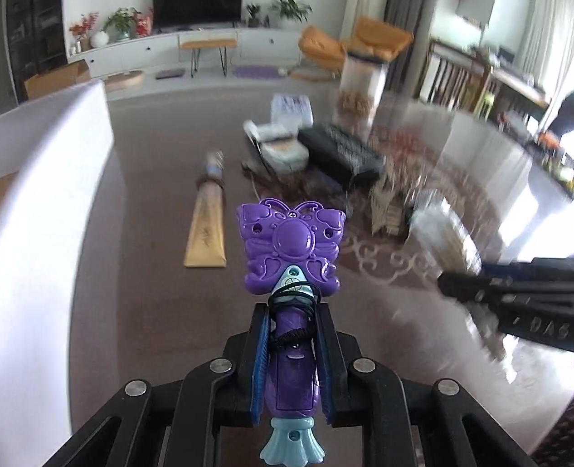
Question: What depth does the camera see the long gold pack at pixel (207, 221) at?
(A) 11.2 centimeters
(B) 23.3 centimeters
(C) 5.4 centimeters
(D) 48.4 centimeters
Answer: (B)

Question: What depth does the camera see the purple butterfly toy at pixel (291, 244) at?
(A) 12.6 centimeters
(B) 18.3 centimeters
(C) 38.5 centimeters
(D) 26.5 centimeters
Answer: (A)

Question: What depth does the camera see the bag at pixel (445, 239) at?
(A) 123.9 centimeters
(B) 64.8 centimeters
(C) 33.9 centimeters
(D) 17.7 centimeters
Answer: (D)

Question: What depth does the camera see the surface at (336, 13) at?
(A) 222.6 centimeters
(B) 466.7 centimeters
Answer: (A)

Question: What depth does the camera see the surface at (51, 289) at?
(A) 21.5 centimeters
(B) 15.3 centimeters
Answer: (B)

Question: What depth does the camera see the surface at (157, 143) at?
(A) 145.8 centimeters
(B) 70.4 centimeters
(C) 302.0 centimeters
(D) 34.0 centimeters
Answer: (D)

